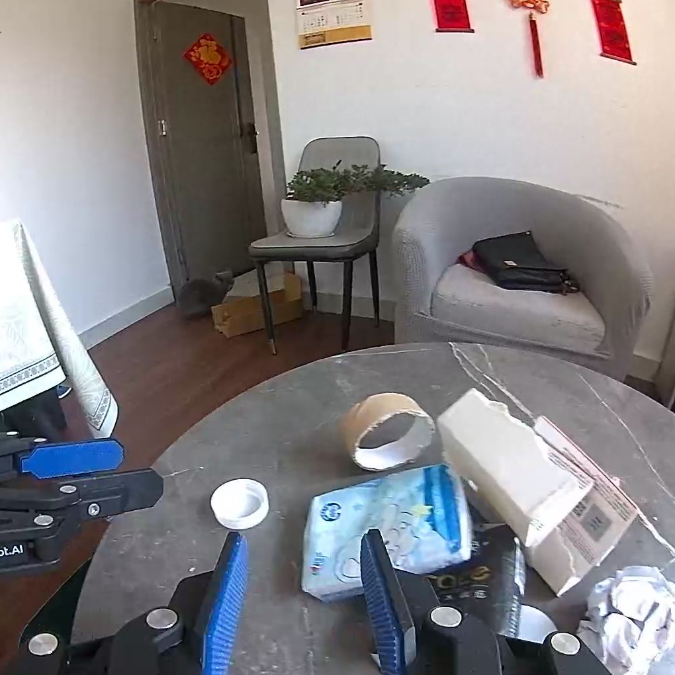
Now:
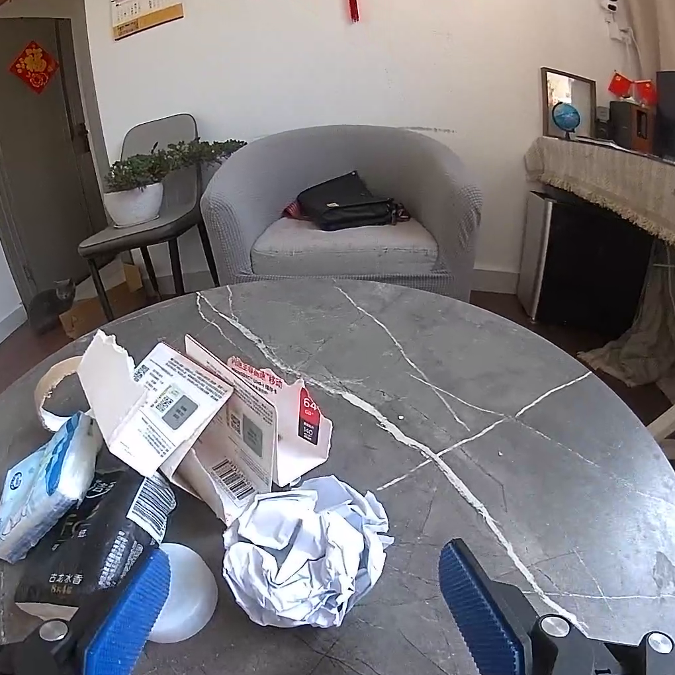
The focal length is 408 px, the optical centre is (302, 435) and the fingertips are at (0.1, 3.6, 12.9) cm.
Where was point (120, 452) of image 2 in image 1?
[533, 527]
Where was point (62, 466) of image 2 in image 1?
[459, 525]
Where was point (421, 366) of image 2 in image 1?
[661, 475]
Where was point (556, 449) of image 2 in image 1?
out of view
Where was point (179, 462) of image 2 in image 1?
[544, 536]
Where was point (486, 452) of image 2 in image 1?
out of view
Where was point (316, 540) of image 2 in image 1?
[662, 617]
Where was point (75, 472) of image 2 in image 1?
[467, 532]
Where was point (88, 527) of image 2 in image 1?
[485, 589]
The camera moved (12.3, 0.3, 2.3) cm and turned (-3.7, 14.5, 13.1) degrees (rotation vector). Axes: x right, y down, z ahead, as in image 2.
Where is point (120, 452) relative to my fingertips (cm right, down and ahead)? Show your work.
Match in image 1: (533, 527)
Lens distortion: too large to triangulate
Depth by eye ≈ 13.8 cm
Right of the camera ≈ -6.6 cm
Down from the camera ≈ 0.6 cm
Offset = (right, down, depth) - fingertips = (-6.6, 0.6, 13.8) - (0.1, 3.6, 12.9) = (-6.7, -3.0, 0.9) cm
If I closed now, would that point be between the fingertips? no
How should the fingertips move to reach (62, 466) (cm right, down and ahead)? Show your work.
Match in image 1: (459, 525)
Lens distortion: too large to triangulate
Depth by eye ≈ 13.9 cm
Right of the camera ≈ -9.4 cm
Down from the camera ≈ 1.2 cm
Offset = (right, down, depth) - fingertips = (-9.4, 1.2, 13.9) - (0.1, 3.6, 12.9) = (-9.5, -2.4, 1.0) cm
If I closed now, would that point be between the fingertips? no
